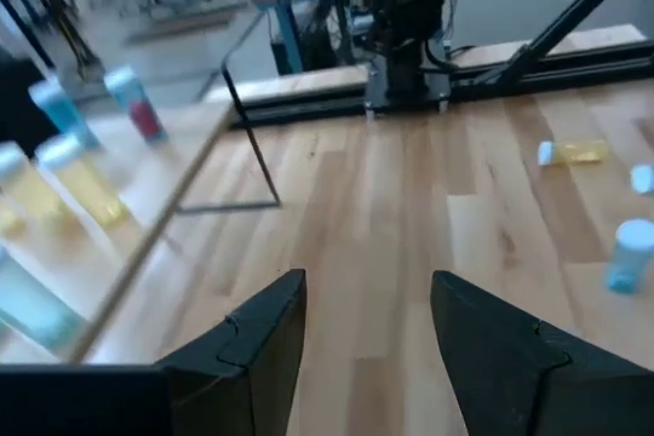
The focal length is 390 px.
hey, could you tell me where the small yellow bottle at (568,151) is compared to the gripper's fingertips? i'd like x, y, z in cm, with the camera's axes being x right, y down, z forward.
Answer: [24.2, -9.5, 32.1]
